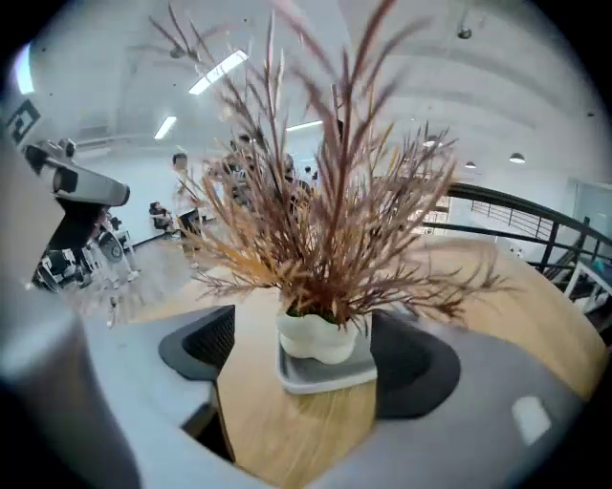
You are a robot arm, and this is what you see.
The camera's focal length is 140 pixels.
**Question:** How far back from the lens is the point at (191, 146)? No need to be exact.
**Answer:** 3.8 meters

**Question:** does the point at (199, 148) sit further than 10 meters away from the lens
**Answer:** no

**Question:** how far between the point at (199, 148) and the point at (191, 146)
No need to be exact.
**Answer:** 0.3 meters

